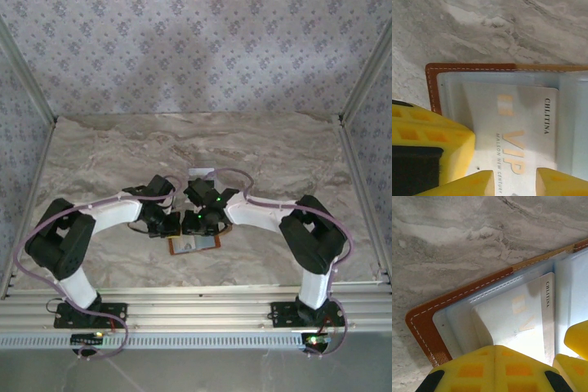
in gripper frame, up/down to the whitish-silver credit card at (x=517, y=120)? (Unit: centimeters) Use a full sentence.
From the hand camera's perspective, the whitish-silver credit card at (x=517, y=120) is offset from the gripper centerline by 1.5 cm up.
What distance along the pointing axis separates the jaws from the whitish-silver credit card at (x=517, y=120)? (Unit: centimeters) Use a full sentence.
The remaining forward travel before the fingers are even with the whitish-silver credit card at (x=517, y=120) is 2.4 cm.
